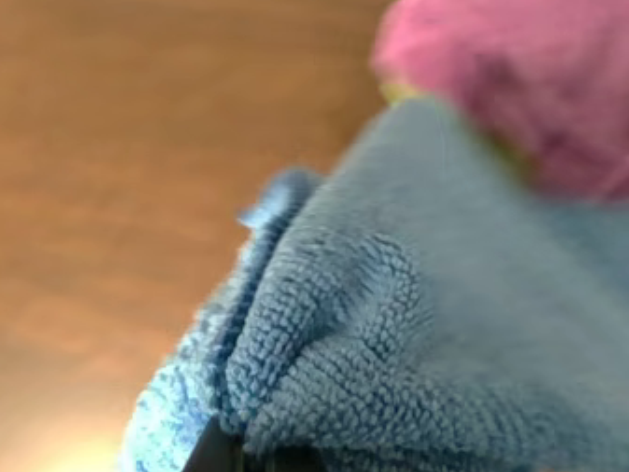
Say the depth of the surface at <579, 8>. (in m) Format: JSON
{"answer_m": 0.286}
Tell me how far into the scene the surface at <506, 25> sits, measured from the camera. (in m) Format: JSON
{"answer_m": 0.285}
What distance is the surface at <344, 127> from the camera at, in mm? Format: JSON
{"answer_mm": 328}
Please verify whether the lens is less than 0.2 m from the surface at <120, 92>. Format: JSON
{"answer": false}
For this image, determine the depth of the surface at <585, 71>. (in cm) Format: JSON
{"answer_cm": 28.0}
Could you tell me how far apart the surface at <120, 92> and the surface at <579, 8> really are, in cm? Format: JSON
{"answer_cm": 24.0}
